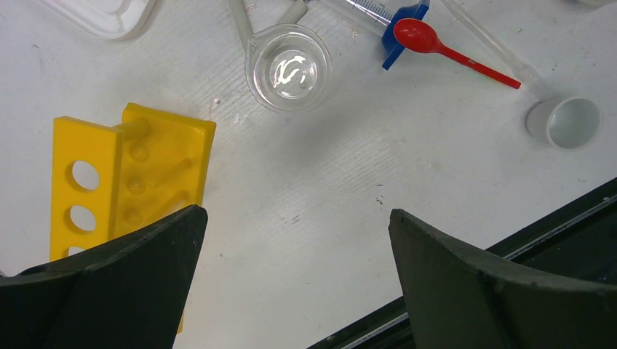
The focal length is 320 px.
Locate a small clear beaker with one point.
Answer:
(289, 67)

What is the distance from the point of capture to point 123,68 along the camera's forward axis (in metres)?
0.270

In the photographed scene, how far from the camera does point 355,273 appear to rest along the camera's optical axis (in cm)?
32.9

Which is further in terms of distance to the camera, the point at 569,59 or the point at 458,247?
the point at 569,59

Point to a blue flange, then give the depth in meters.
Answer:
[391,51], 0.234 meters

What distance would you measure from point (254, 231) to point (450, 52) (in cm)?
23.2

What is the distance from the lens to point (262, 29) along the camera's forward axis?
0.262 m

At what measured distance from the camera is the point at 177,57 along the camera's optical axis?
0.879ft

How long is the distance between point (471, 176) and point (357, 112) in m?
0.127

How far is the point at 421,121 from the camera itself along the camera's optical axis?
0.933 ft

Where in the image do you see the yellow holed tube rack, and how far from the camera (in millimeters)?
(131,171), 281 millimeters

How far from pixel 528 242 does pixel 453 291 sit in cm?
30.8

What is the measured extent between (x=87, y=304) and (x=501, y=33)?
12.84 inches

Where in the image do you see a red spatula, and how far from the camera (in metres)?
(444, 49), 0.230 metres

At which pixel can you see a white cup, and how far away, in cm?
(571, 122), 26.6 cm

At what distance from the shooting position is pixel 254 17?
10.20 inches

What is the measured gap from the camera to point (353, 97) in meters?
0.278

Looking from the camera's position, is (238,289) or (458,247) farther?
(238,289)

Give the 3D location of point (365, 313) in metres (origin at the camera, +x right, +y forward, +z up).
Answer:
(0.065, 0.344, -0.149)

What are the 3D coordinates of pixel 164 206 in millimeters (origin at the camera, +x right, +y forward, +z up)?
(-131, 289, -26)

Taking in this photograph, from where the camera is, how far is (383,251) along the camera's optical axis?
322 mm

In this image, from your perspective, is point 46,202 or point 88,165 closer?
point 88,165
